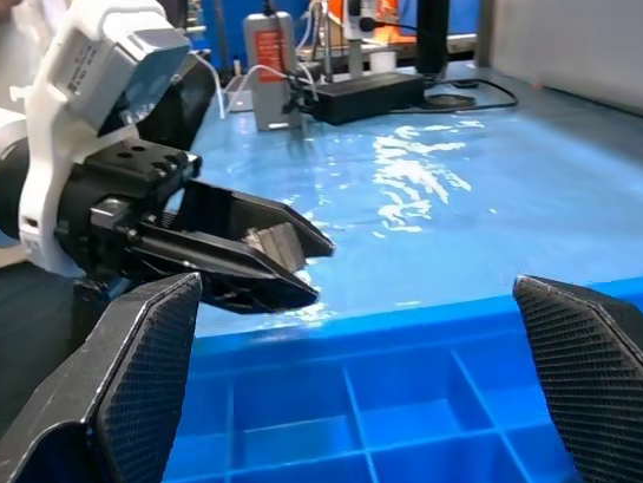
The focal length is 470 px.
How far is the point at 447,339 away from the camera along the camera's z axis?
0.22m

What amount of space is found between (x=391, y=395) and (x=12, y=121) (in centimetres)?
21.0

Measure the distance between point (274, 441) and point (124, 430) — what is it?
0.16 m

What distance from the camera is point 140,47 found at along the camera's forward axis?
0.496ft

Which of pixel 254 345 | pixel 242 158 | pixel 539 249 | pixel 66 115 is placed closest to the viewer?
pixel 66 115

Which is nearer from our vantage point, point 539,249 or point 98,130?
point 98,130

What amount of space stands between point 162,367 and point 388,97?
2.627ft

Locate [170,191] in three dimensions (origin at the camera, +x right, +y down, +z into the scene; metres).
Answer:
(-0.064, -0.021, 0.195)

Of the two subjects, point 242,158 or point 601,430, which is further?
point 242,158

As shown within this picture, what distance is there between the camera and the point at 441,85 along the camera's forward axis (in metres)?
0.99

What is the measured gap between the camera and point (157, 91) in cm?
18.5

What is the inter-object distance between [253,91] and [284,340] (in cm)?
61.7

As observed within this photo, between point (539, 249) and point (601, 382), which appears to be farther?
point (539, 249)

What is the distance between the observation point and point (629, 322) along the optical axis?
0.08 meters

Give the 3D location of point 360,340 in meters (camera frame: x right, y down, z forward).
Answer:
(0.018, 0.045, 0.212)

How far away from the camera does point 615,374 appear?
0.07 m

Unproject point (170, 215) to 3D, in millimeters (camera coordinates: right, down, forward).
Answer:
(-67, -11, 202)

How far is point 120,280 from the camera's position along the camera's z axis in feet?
0.61

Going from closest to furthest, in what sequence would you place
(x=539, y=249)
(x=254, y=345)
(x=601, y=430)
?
1. (x=601, y=430)
2. (x=254, y=345)
3. (x=539, y=249)

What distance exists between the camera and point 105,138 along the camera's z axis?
0.18 meters

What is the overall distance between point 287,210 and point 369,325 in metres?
0.07

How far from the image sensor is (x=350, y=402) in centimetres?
20.8
